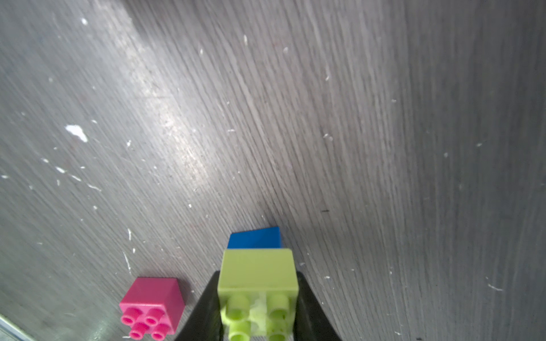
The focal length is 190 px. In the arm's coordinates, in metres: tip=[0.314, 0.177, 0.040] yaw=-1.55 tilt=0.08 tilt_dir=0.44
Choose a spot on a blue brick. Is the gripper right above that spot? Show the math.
Blue brick: pixel (264, 238)
Where the gripper would land: (264, 281)
Gap right in the picture ~ -0.001 m
Gap up in the picture ~ 0.005 m
Picture right, in the arm's axes = (cos(yaw), sin(yaw)) = (cos(-1.55), sin(-1.55)) = (0.021, -1.000)
Picture up, in the arm's axes = (-sin(yaw), cos(yaw)) = (1.000, 0.021)
Move = gap right * picture right + gap up * picture up = -0.001 * (0.021, -1.000) + 0.005 * (1.000, 0.021) = (0.005, 0.001) m
Target = tip + move = (0.314, 0.177) + (0.005, 0.001) = (0.319, 0.178) m
Length of the move = sqrt(0.005**2 + 0.001**2) = 0.005 m
Lined up (within 0.02 m)? 0.005 < 0.02, so yes
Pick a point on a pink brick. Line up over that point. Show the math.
Pink brick: pixel (152, 304)
Where the gripper would land: (264, 281)
Gap right in the picture ~ -0.075 m
Gap up in the picture ~ -0.043 m
Picture right, in the arm's axes = (cos(yaw), sin(yaw)) = (cos(-1.55), sin(-1.55)) = (0.021, -1.000)
Picture up, in the arm's axes = (-sin(yaw), cos(yaw)) = (1.000, 0.021)
Move = gap right * picture right + gap up * picture up = -0.075 * (0.021, -1.000) + (-0.043) * (1.000, 0.021) = (-0.045, 0.074) m
Target = tip + move = (0.314, 0.177) + (-0.045, 0.074) = (0.269, 0.251) m
Length of the move = sqrt((-0.045)**2 + 0.074**2) = 0.087 m
Already lined up (within 0.02 m)? 0.087 >= 0.02, so no
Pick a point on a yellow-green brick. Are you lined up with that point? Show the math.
Yellow-green brick: pixel (258, 281)
Where the gripper would land: (264, 281)
Gap right in the picture ~ -0.003 m
Gap up in the picture ~ 0.013 m
Picture right, in the arm's axes = (cos(yaw), sin(yaw)) = (cos(-1.55), sin(-1.55)) = (0.021, -1.000)
Picture up, in the arm's axes = (-sin(yaw), cos(yaw)) = (1.000, 0.021)
Move = gap right * picture right + gap up * picture up = -0.003 * (0.021, -1.000) + 0.013 * (1.000, 0.021) = (0.013, 0.003) m
Target = tip + move = (0.314, 0.177) + (0.013, 0.003) = (0.327, 0.180) m
Length of the move = sqrt(0.013**2 + 0.003**2) = 0.013 m
Lined up (within 0.02 m)? 0.013 < 0.02, so yes
